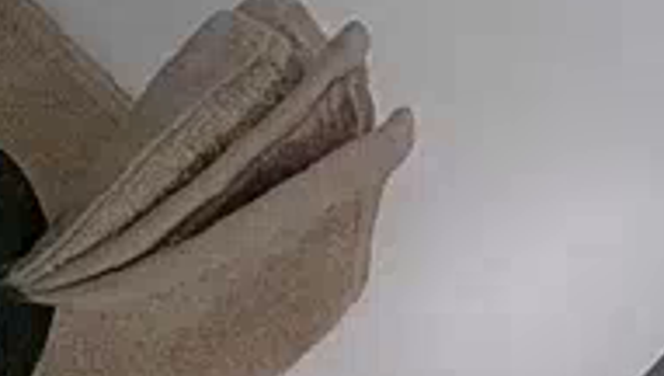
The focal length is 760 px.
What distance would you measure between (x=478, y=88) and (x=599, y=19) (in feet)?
0.301

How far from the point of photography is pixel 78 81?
29.5 cm

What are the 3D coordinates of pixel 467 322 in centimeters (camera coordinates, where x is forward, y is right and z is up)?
(40.1, 7.2, -7.2)

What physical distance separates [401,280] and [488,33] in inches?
5.25

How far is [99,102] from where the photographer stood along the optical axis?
299mm

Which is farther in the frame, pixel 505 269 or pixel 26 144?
pixel 505 269

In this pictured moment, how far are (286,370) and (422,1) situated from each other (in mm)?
189

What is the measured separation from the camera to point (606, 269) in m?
0.446

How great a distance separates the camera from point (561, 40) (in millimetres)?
422

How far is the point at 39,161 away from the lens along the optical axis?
28.3 cm

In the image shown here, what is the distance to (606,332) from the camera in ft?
1.473

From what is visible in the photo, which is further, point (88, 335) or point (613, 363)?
point (613, 363)

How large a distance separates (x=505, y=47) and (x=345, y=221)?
142 mm

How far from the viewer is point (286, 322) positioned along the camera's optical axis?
0.331m

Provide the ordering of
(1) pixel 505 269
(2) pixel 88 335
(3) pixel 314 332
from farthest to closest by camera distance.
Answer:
(1) pixel 505 269 → (3) pixel 314 332 → (2) pixel 88 335

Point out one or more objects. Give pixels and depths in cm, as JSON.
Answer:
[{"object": "towel", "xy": [168, 363], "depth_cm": 30.3}]

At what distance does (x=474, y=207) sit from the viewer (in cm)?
40.0

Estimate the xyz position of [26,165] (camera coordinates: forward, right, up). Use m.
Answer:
(0.280, -0.114, 0.008)
